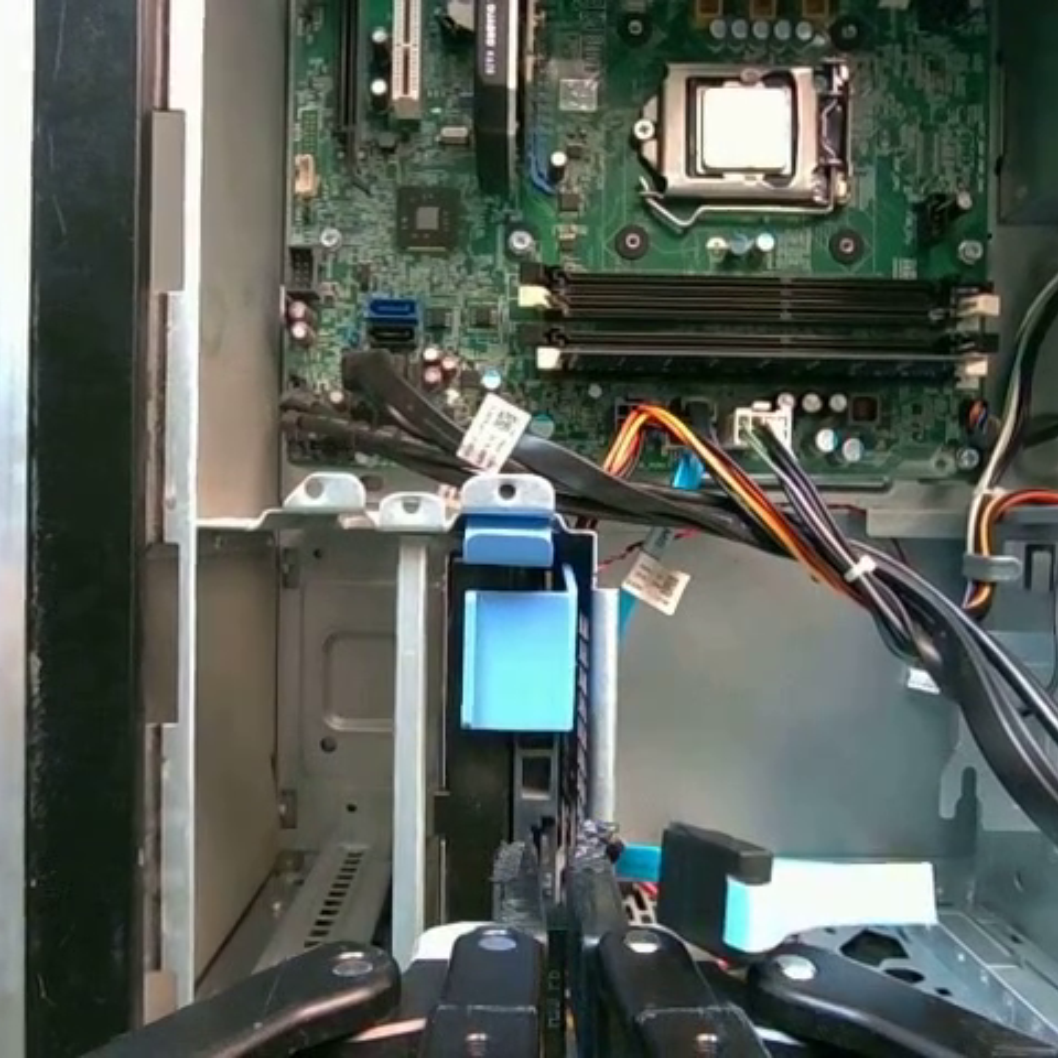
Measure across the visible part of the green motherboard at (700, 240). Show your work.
Real span ≈ 24.3 cm
Edge pixels: (289, 235), (987, 244)
Span in the image = sqrt((987 - 289)^2 + (244 - 235)^2) = 698 px
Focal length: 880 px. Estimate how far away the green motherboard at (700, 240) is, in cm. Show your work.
Distance = focal length * real span / span in the image = 880 * 24.3 / 698 = 30.6 cm
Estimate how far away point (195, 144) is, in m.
0.15
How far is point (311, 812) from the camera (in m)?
0.32
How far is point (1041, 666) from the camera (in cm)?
25.3
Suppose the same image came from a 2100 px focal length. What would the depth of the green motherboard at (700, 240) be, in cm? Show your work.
Distance = focal length * real span / span in the image = 2100 * 24.3 / 698 = 73.1 cm
